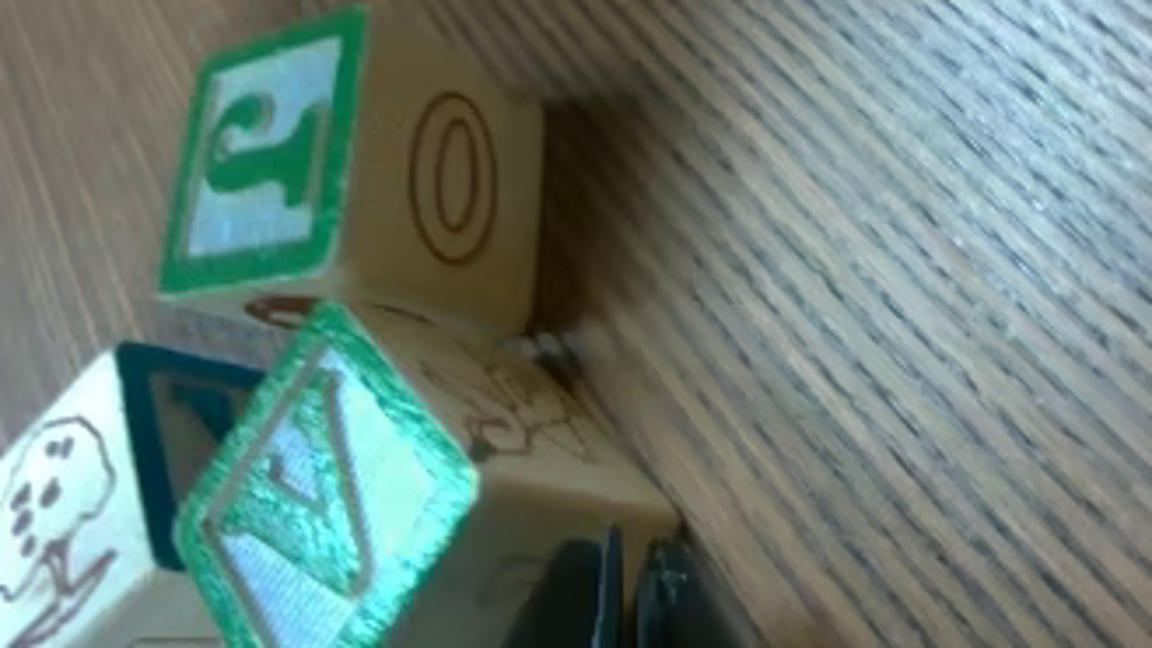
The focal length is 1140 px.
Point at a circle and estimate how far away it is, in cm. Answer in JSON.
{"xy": [453, 148], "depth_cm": 12.5}
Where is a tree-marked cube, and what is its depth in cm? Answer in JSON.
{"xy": [414, 464], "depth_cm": 9.4}
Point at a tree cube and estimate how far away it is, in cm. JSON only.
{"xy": [96, 635], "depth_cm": 11.4}
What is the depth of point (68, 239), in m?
0.199
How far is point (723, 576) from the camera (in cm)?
10.8
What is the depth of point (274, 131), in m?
0.121
